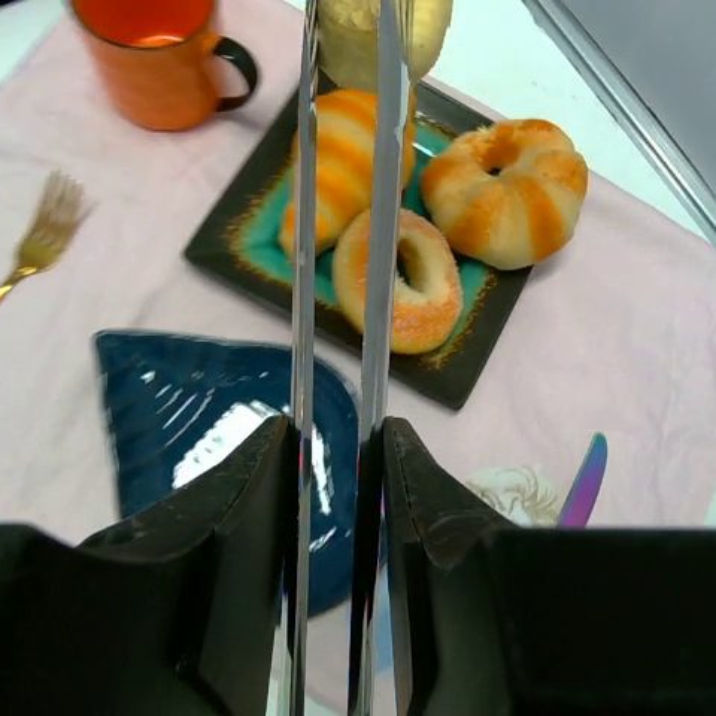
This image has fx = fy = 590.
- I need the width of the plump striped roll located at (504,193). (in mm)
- About 101 mm.
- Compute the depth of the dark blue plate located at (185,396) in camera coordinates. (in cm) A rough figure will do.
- Maybe 35 cm.
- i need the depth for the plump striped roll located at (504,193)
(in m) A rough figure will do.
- Maybe 0.37 m.
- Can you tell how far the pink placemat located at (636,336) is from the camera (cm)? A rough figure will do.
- Roughly 42 cm.
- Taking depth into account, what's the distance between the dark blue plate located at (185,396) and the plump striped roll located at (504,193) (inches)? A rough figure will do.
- The distance is about 9 in.
